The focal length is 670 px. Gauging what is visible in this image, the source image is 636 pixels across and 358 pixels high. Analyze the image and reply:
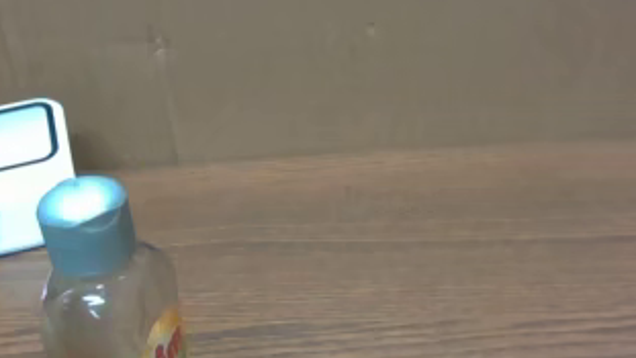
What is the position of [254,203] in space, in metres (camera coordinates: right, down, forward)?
(-0.054, 0.021, 0.555)

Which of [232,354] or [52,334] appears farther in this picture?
[232,354]

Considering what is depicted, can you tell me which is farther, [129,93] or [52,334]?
[129,93]

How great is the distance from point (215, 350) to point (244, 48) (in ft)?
0.993

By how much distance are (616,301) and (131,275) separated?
0.982ft

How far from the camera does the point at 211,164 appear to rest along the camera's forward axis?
635 millimetres

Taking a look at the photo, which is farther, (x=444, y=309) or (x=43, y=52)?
(x=43, y=52)

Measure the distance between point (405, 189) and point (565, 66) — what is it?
0.571 feet

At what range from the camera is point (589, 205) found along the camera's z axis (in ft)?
1.665

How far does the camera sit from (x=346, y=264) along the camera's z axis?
0.460 metres

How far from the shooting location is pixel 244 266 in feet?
1.531

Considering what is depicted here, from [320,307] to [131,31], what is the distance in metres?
0.326

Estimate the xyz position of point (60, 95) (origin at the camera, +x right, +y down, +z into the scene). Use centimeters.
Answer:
(-25.2, -8.2, 62.4)

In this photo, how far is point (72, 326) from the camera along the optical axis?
8.62 inches

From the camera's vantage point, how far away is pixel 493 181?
0.554 m

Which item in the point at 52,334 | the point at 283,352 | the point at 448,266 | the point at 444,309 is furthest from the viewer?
the point at 448,266

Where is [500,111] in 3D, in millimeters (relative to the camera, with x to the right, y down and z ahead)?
(158, -59, 610)

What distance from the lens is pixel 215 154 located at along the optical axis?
25.28 inches

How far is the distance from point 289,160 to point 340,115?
0.063m

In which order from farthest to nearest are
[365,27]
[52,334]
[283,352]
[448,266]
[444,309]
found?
1. [365,27]
2. [448,266]
3. [444,309]
4. [283,352]
5. [52,334]

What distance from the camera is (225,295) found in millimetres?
436

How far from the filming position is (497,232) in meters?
0.482

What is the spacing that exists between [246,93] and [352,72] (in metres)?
0.099
